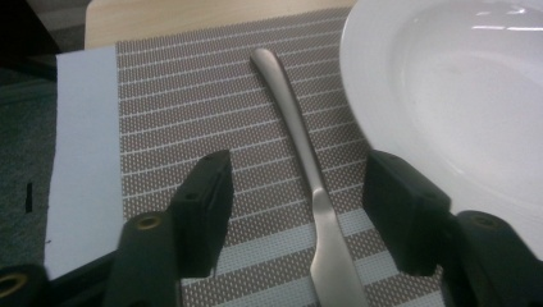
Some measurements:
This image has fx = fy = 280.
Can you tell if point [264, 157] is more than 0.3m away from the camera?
no
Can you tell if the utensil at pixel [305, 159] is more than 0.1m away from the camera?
yes
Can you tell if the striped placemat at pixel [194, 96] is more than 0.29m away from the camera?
no
